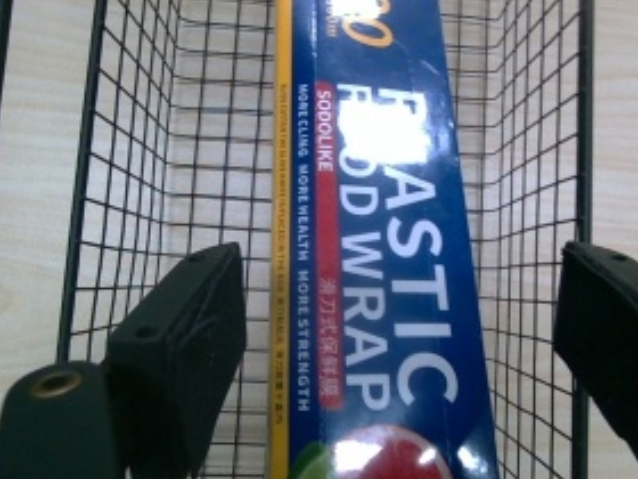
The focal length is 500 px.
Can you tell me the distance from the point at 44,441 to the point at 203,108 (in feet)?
0.612

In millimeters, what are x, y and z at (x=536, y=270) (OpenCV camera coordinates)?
(98, 14, 216)

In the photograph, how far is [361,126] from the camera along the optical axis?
0.432ft

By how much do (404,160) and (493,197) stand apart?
0.109m

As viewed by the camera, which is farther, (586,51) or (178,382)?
(586,51)

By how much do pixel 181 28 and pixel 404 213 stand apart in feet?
0.519

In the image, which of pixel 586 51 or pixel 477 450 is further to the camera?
pixel 586 51

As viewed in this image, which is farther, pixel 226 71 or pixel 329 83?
pixel 226 71

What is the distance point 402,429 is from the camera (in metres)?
0.103

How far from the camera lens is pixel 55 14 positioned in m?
0.225

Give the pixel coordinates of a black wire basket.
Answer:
[541, 142]

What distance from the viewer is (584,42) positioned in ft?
0.485

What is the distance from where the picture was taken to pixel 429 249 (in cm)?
12.1

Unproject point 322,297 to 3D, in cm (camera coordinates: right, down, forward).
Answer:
(0.1, 1.3, 11.3)

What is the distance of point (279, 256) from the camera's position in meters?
0.121

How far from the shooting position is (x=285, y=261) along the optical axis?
12.0 cm

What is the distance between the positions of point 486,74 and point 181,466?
0.700 feet

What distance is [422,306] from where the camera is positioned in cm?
11.5
